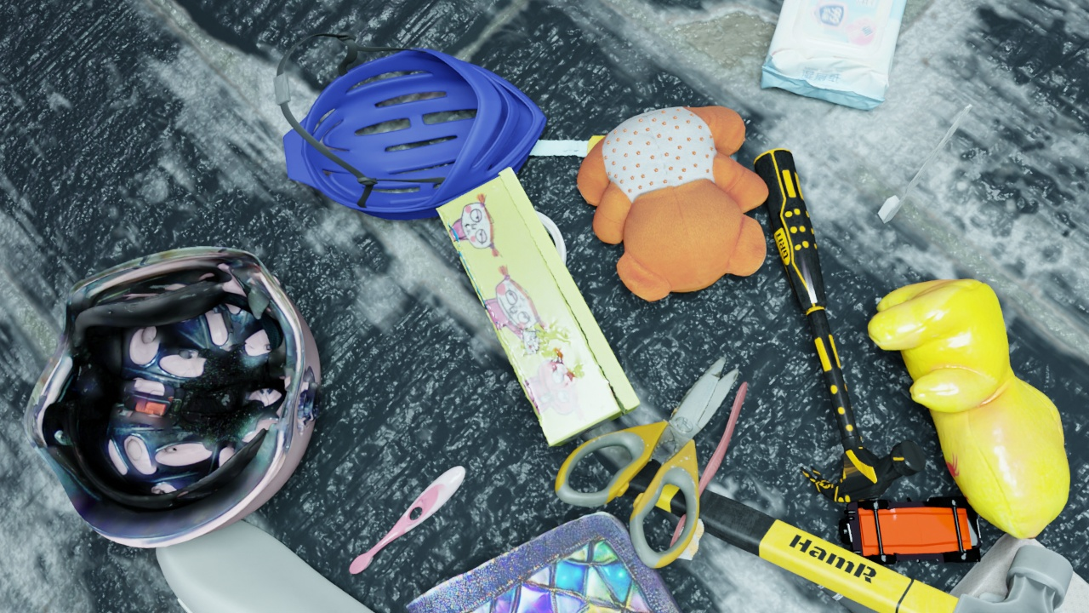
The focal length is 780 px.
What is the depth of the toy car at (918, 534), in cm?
62.3
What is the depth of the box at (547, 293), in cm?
66.8
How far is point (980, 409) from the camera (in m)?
0.55
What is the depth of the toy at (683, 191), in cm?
70.1
